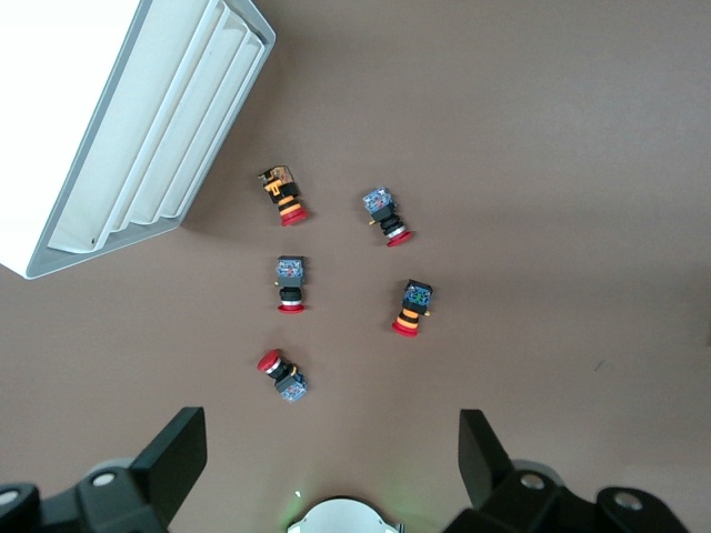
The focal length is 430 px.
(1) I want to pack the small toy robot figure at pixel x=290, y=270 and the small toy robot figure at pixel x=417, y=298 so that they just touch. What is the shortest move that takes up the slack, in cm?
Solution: 12.9
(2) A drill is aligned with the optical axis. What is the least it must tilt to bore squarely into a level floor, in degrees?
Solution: 14
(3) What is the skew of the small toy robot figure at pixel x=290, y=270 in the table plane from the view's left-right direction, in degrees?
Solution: 88
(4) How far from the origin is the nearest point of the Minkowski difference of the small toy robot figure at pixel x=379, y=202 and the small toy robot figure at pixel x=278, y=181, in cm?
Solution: 7.7
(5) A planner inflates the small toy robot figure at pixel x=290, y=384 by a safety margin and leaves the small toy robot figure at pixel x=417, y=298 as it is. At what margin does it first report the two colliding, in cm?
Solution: 15.8
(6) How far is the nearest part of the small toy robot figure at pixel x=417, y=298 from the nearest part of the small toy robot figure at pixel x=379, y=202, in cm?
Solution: 5.6
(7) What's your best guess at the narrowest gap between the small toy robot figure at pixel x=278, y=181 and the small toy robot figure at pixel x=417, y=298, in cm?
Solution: 16.7
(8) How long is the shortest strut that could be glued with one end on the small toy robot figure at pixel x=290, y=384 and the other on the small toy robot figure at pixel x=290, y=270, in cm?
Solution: 6.0
